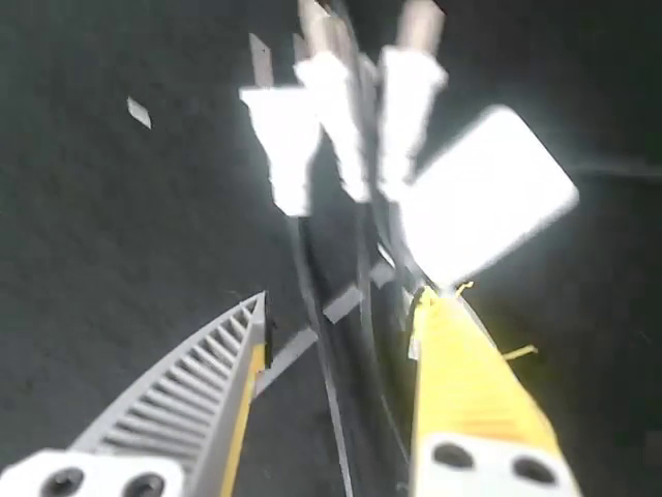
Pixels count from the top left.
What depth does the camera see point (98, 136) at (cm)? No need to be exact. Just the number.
17

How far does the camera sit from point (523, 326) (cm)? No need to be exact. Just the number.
16

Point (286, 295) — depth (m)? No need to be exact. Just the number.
0.17

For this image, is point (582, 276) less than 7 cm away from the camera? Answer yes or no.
No

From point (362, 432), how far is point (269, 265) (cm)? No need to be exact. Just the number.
7

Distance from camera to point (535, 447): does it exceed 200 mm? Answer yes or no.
No

